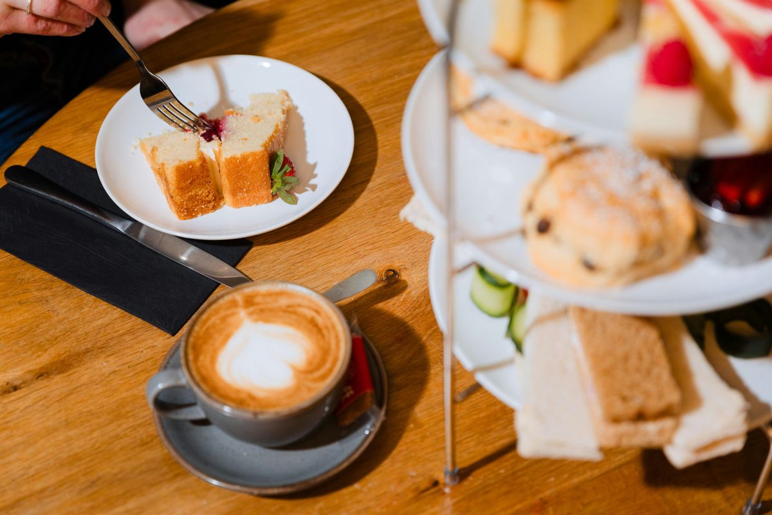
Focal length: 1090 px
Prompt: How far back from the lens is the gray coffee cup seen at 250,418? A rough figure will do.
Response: About 61 cm.

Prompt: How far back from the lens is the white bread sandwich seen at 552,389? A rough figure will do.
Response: About 60 cm.

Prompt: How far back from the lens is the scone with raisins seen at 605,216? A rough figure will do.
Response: About 56 cm.

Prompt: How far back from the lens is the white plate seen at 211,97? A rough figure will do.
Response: About 88 cm.

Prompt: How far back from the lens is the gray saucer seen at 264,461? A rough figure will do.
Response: About 65 cm.

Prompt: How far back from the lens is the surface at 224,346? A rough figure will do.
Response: About 64 cm.

